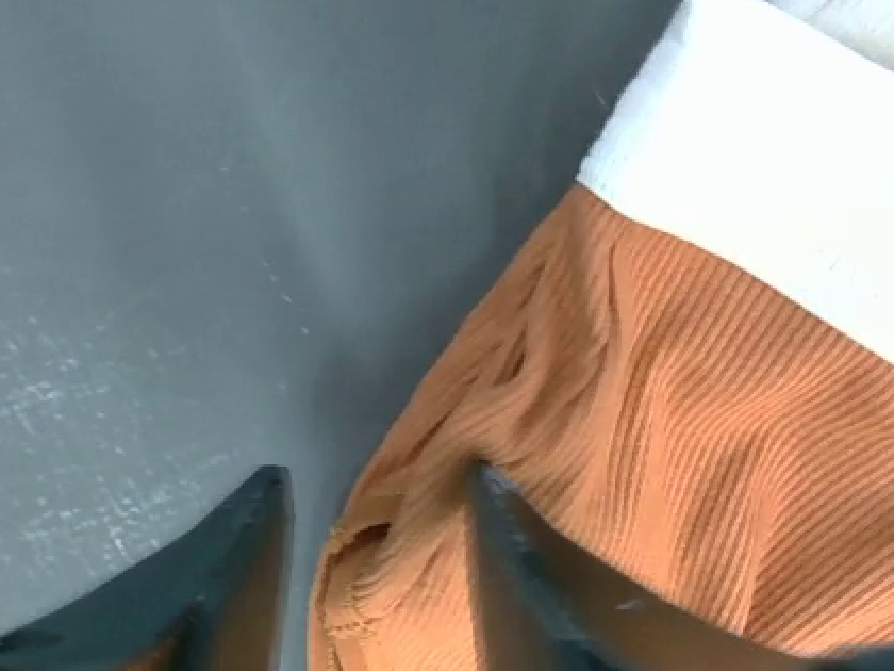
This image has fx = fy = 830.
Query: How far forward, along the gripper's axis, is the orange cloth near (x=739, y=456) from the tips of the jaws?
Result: 8 mm
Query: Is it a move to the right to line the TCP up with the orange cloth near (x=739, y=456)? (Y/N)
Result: Y
